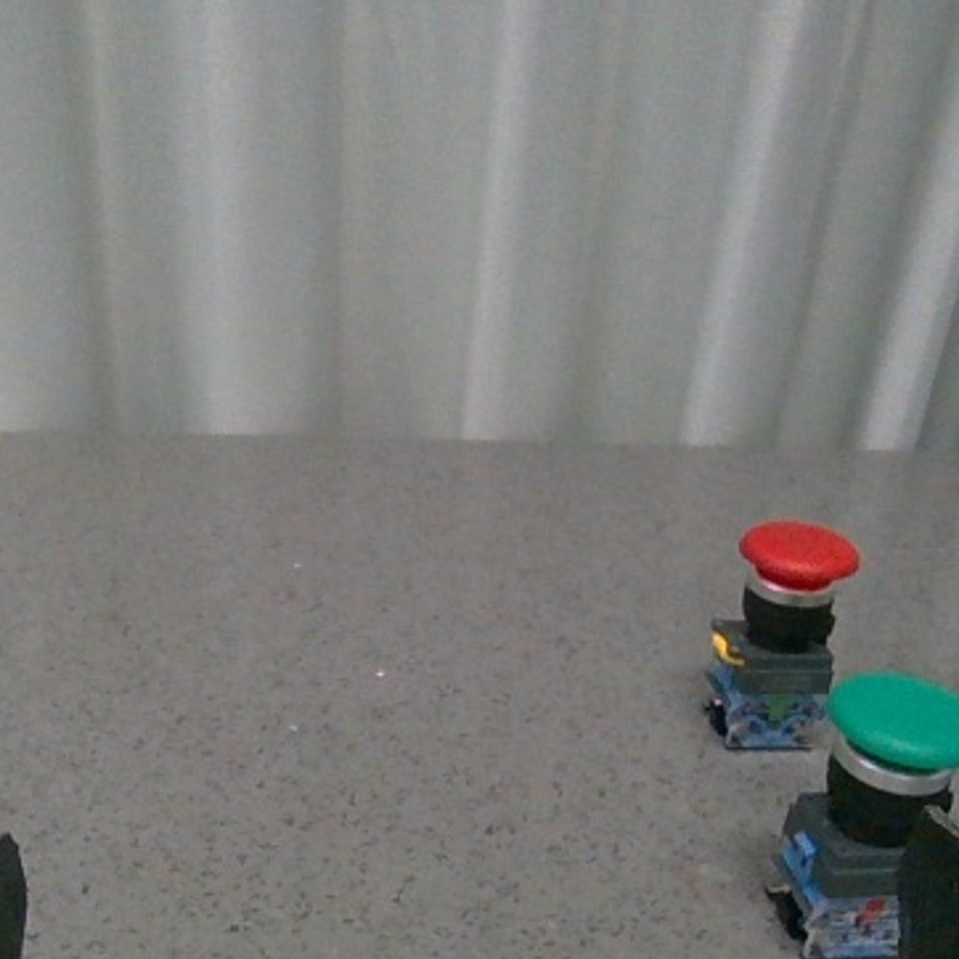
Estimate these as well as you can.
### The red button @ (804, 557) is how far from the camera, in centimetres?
34.7

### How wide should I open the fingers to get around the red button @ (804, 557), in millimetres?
36

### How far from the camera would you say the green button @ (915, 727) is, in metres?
0.263

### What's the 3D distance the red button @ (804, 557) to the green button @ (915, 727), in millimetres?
98

